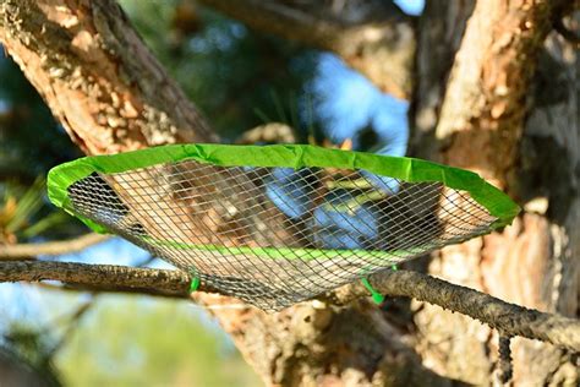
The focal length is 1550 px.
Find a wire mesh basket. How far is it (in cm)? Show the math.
Location: (279, 211)
Edge pixels: (52, 200), (510, 218)
Apparent size = √((510 − 52)² + (218 − 200)²) = 458 px
Actual size ≈ 31.5 cm
Distance = focal length × actual size ÷ apparent size = 1550 × 31.5 ÷ 458 = 106.6 cm
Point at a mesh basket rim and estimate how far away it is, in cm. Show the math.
Location: (282, 158)
Edge pixels: (50, 169), (516, 206)
Apparent size = √((516 − 50)² + (206 − 169)²) = 467 px
Actual size ≈ 29.0 cm
Distance = focal length × actual size ÷ apparent size = 1550 × 29.0 ÷ 467 = 96.3 cm
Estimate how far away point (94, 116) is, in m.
1.207
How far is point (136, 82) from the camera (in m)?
1.215
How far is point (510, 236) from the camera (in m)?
1.336
